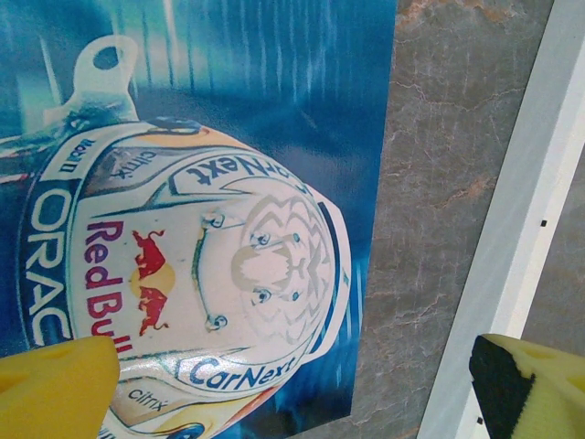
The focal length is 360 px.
**Question:** Depth to the point at (170, 58), please. No need to be exact.
**Answer:** About 5 inches

**Question:** Depth estimate for the point at (183, 39), please. No need to be exact.
**Answer:** About 5 inches

**Question:** How far away does the point at (172, 123) sit from the point where this was shot? No need to be exact.
**Answer:** About 5 inches

**Question:** Estimate the real-world distance between the point at (448, 375) and the point at (170, 58). No need to be exact.
**Answer:** About 10 inches

